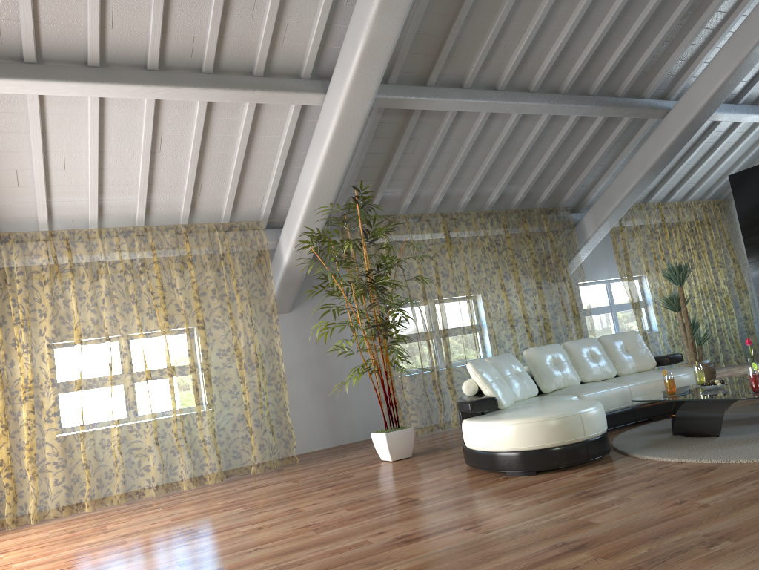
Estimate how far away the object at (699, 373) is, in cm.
520.9
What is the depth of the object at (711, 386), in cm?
482.5
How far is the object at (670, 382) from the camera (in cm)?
486.9
